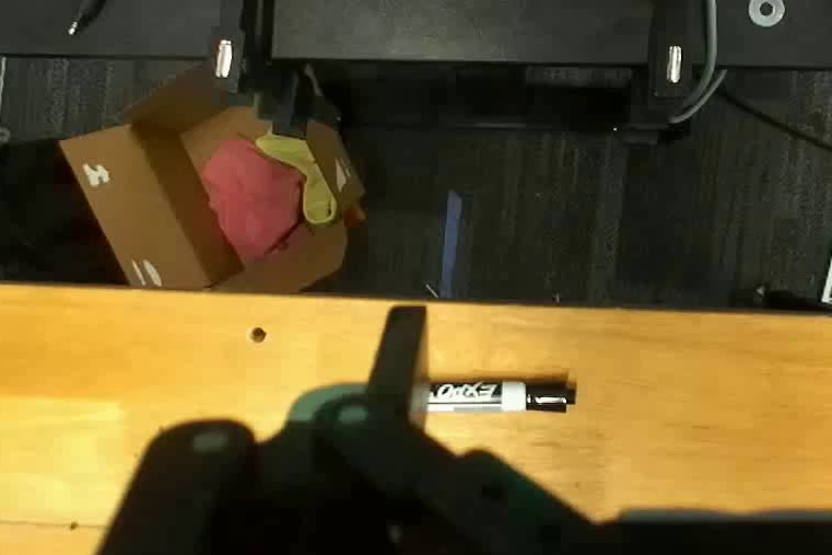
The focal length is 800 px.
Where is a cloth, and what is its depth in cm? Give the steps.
Location: (250, 182)
Edge pixels: (222, 144), (284, 238)
Span in pixels = √((284 − 222)² + (238 − 144)²) = 113 px
Physical span ≈ 17.2 cm
Depth = focal length × physical span / span in pixels = 800 × 17.2 / 113 = 121.8 cm
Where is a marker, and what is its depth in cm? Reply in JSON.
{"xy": [483, 395], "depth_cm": 45.5}
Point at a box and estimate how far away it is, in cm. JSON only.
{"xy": [138, 160], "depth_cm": 109.5}
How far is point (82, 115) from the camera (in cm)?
136.5
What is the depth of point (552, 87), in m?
1.276
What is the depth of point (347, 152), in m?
1.324
